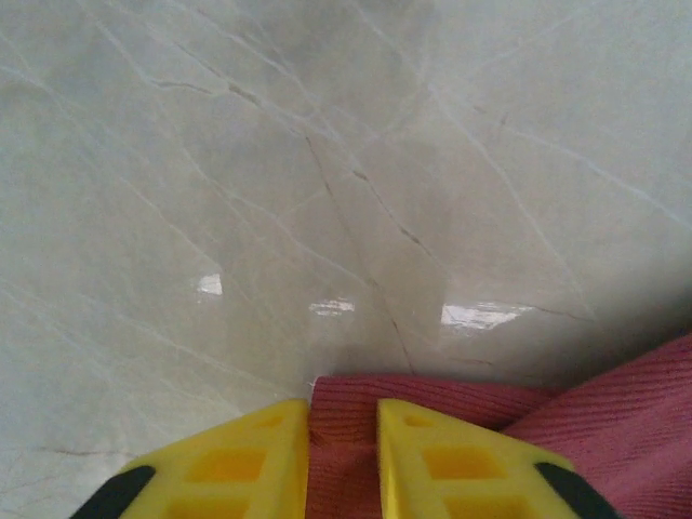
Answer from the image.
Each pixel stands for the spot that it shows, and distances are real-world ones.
How far are pixel [26, 433] and pixel [417, 337] from each other? -> 3.9 inches
In this picture, how far from the camera is pixel [283, 311]? -> 3.5 inches
In this picture, how far from the camera is pixel [118, 345]? -> 3.6 inches
